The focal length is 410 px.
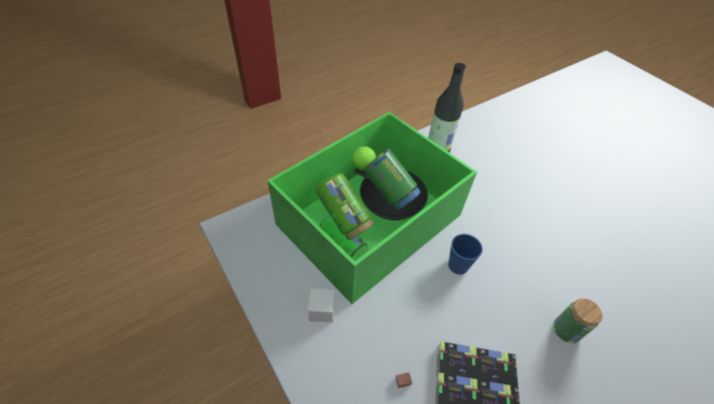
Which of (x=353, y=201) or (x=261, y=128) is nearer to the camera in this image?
(x=353, y=201)

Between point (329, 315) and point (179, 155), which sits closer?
point (329, 315)

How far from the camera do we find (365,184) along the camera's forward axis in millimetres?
1113

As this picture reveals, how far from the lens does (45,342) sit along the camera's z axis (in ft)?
4.72

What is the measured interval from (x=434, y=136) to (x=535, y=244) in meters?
0.41

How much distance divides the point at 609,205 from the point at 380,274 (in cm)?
71.3

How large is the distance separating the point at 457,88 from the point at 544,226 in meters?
0.44

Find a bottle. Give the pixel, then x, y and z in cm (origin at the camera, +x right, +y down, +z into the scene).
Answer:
(448,110), at (24.8, -24.8, 110.3)

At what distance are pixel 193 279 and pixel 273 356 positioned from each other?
911 mm

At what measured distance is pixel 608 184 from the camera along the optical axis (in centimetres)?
121.0

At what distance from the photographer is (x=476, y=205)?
3.725 ft

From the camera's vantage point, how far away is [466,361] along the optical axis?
0.83 metres

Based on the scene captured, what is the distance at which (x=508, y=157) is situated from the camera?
4.157 ft

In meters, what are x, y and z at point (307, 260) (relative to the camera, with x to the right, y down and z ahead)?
(-0.121, 0.144, 0.999)

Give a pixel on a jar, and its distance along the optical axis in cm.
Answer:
[343,206], 90.3 cm

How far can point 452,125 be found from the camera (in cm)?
114.3

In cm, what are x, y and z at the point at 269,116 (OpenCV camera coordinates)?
(-49.1, -48.2, 229.0)

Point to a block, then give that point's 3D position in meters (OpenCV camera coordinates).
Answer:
(403, 380), at (0.093, 0.355, 0.810)

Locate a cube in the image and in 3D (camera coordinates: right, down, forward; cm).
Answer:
(321, 305), at (-7.7, 22.1, 86.8)

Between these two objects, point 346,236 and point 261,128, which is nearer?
point 346,236

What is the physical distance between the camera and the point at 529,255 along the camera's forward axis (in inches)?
40.79
